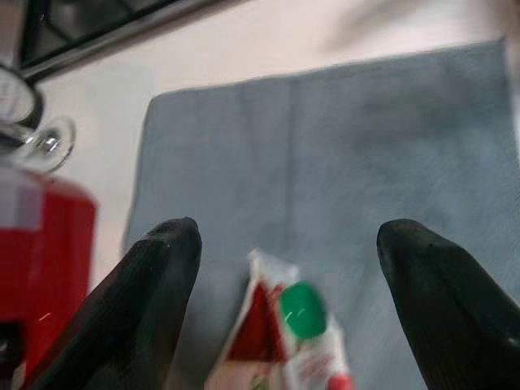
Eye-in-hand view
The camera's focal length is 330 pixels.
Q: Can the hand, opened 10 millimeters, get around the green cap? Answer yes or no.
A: No.
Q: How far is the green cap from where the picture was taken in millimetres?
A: Approx. 184 millimeters.
